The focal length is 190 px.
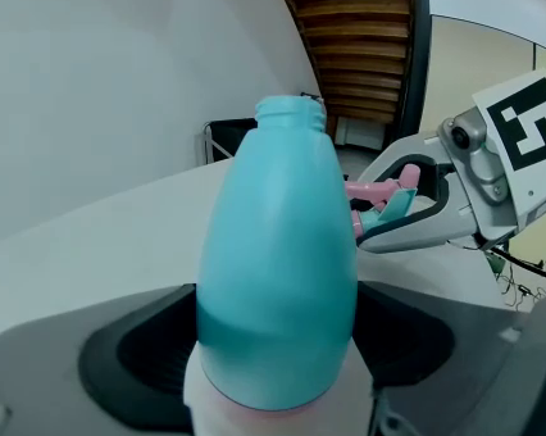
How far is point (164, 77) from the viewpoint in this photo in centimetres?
79.6

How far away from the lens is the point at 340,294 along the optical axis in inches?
2.55

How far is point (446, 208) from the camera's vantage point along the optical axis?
0.112m

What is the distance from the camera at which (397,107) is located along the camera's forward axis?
228.2cm

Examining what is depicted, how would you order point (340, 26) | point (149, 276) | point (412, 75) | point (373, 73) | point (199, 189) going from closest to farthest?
point (149, 276)
point (199, 189)
point (412, 75)
point (340, 26)
point (373, 73)

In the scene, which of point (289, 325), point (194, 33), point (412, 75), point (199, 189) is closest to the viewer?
point (289, 325)

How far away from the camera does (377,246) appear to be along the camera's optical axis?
142 millimetres

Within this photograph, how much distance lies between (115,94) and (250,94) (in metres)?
1.054

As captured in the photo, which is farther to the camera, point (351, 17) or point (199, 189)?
point (351, 17)

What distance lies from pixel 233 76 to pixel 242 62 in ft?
0.515

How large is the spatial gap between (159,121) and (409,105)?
1981 mm

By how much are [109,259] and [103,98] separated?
0.911 metres

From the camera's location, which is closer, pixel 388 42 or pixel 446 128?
pixel 446 128

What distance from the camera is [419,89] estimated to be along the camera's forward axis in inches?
47.22

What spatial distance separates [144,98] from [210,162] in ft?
1.903

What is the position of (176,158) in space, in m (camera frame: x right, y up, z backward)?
(-0.600, 0.355, -1.078)

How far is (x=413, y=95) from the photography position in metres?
1.264

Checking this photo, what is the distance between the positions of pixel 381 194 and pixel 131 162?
3.687 ft

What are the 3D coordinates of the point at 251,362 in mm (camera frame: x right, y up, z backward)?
(-8, -55, -66)

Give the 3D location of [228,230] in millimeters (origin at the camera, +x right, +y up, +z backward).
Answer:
(-15, -4, -63)

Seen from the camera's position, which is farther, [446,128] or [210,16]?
[210,16]

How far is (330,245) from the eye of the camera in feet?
0.201

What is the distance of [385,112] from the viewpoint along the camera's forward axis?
8.418ft
